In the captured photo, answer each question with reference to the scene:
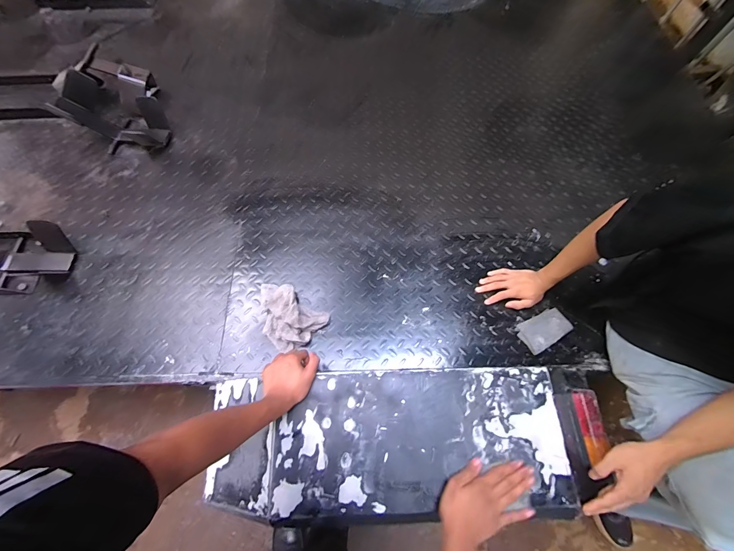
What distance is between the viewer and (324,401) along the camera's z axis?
59.3cm

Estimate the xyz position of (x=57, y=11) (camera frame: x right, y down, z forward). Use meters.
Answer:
(-1.267, -1.080, 1.266)

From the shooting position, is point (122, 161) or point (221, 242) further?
point (122, 161)

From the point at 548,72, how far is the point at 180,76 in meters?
1.345

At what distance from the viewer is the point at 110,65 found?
110.9cm

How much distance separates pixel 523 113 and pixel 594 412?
94.6 cm

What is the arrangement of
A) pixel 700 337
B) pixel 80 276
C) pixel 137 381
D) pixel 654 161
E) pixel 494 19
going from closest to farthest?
pixel 700 337
pixel 137 381
pixel 80 276
pixel 654 161
pixel 494 19

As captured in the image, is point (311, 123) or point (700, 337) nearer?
point (700, 337)

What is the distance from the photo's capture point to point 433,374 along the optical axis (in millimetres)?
615

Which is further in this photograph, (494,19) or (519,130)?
(494,19)

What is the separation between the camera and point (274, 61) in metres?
1.162

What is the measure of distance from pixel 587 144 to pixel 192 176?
126.3cm

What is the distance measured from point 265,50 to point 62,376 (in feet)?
4.043

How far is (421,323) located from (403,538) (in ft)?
2.557

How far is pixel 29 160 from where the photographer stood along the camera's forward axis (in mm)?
975

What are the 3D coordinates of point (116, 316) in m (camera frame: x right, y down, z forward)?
(-0.617, 0.100, 0.762)

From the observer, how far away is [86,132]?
1.000 m

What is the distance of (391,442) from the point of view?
0.569 meters

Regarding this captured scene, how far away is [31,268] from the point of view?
0.807 m

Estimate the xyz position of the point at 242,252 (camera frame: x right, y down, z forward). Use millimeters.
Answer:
(-337, -62, 839)

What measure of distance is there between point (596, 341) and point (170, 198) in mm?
1210

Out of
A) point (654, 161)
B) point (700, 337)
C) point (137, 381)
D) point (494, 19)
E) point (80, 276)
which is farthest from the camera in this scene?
point (494, 19)

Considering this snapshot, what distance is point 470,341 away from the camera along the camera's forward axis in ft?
2.459
